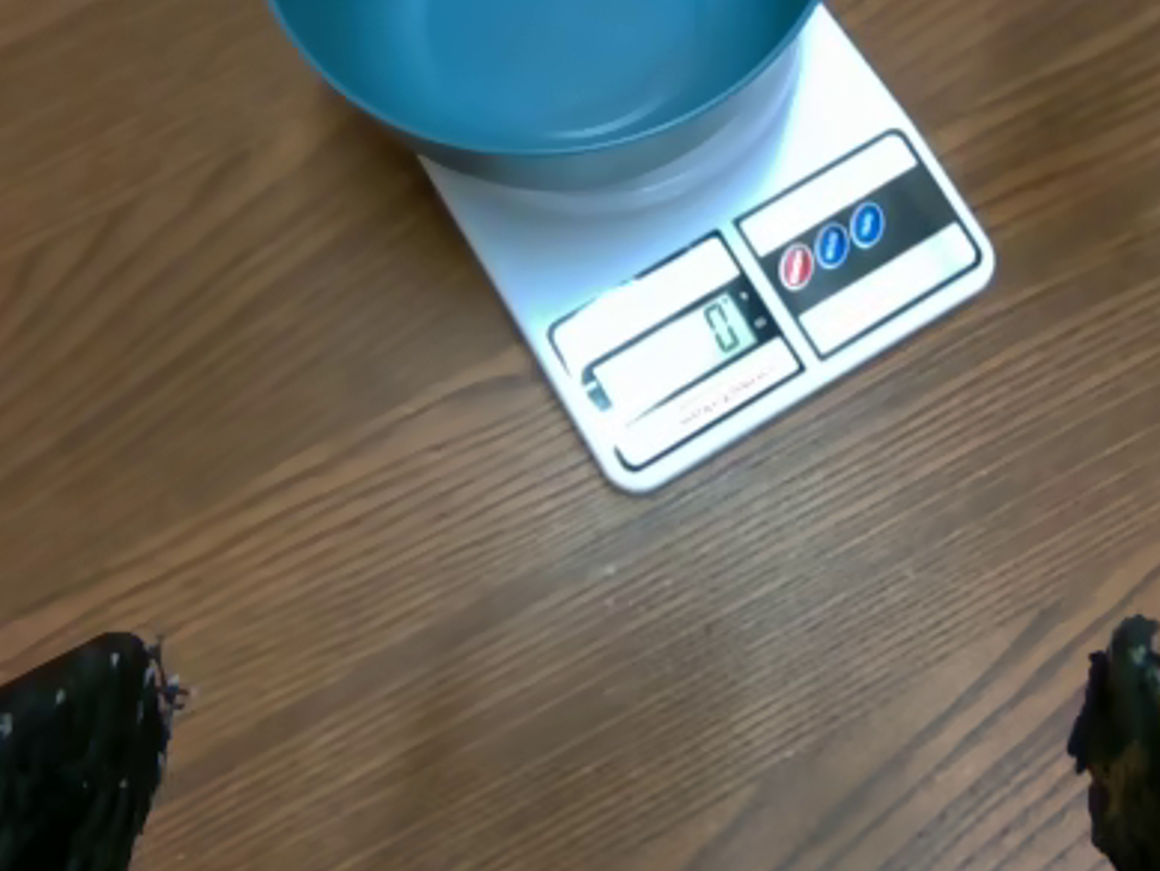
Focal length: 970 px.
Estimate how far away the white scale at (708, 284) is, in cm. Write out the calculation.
True size ≈ 15.1 cm
Opposite edges: (525, 334), (904, 113)
Size in pixels = √((904 − 525)² + (334 − 113)²) = 439 px
Distance from the camera = focal length × true size / size in pixels = 970 × 15.1 / 439 = 33.4 cm
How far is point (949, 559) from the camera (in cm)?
31.8
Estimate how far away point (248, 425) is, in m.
0.336
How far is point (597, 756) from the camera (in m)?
0.305
